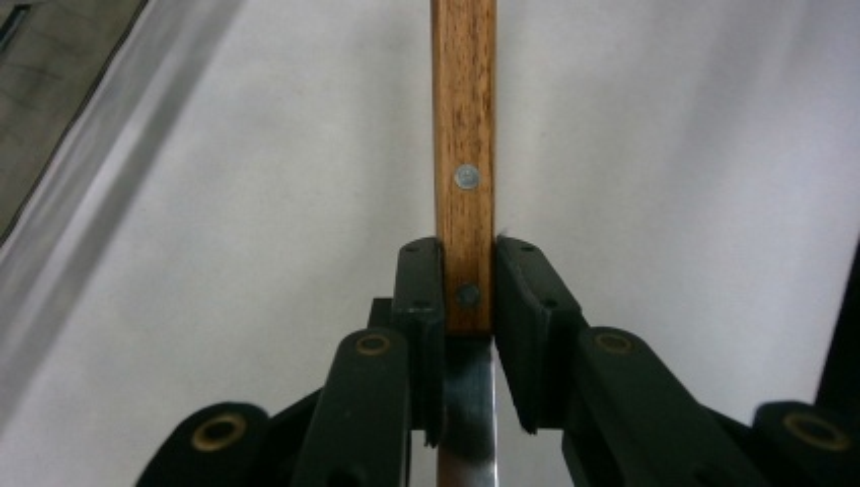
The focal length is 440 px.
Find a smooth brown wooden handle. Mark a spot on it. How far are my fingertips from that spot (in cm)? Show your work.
Where the fingertips would meet: pixel (467, 273), depth ≈ 11.4 cm
Smooth brown wooden handle: pixel (463, 283), depth ≈ 8.8 cm
Ahead = object depth - fingertip depth = 8.8 - 11.4 = -2.6 cm
Right of the fingertips ≈ -0.3 cm
Down from the fingertips ≈ 0.0 cm
Distance = sqrt(ahead^2 + right^2 + down^2) = sqrt((-2.6)^2 + (-0.3)^2 + 0.0^2) = 2.6 cm
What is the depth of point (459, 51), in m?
0.087
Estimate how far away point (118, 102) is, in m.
0.132
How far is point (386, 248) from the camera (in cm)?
13.2
